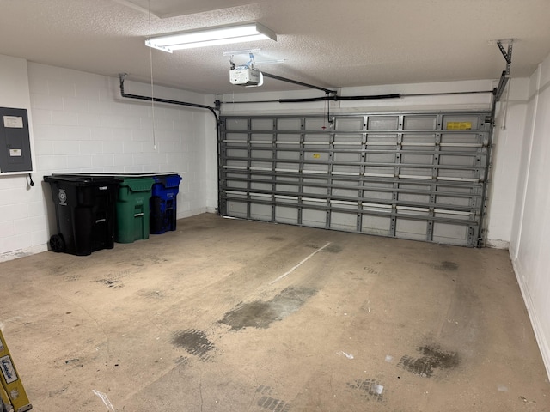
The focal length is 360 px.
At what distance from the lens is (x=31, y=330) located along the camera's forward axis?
2.98m

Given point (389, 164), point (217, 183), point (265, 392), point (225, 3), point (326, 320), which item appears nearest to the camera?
point (265, 392)

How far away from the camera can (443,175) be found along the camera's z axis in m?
5.89

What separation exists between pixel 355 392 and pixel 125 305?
2.27 m

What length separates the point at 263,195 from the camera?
24.5ft

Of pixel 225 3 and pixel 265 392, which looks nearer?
pixel 265 392

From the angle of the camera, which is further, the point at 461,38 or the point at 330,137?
the point at 330,137

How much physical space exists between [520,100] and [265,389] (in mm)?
5424

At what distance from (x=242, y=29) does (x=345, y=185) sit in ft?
13.0

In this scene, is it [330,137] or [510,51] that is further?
[330,137]

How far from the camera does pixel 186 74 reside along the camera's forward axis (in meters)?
5.48

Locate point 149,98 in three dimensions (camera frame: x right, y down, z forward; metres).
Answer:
(-2.21, -1.90, 6.37)

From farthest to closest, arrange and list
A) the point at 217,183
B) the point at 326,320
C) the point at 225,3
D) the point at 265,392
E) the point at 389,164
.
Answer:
the point at 217,183, the point at 389,164, the point at 326,320, the point at 225,3, the point at 265,392

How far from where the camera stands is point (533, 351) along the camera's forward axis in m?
2.78

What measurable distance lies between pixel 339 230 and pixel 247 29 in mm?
4374

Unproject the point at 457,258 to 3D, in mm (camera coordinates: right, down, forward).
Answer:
(2592, 750, 5141)

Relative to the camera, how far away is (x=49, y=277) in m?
4.14

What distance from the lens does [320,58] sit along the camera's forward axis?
438 centimetres

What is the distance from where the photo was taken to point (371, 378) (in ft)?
7.93

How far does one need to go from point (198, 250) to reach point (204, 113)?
374 centimetres

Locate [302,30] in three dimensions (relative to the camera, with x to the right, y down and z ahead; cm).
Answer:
(25, -160, 331)

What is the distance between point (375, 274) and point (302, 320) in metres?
1.57

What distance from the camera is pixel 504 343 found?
2895 millimetres
